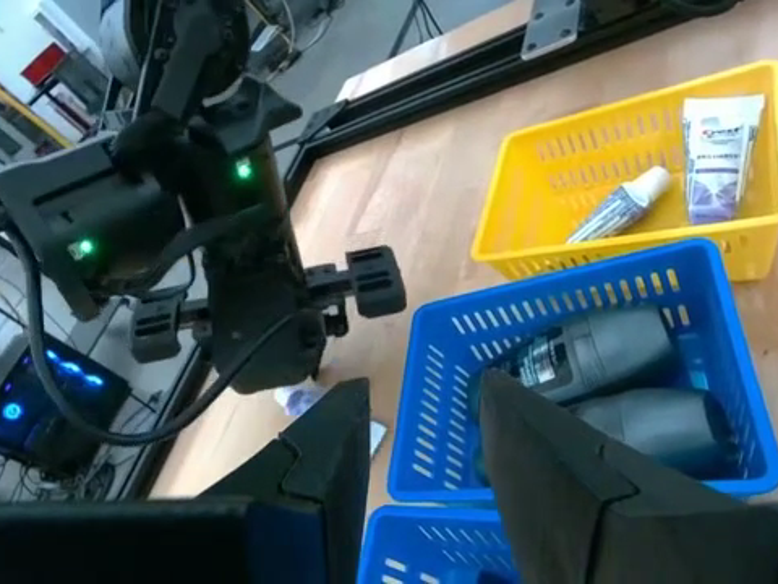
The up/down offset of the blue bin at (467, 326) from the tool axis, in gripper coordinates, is 6.2 centimeters down.
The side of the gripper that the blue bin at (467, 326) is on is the right.
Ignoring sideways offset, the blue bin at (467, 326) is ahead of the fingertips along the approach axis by 17.8 centimeters.
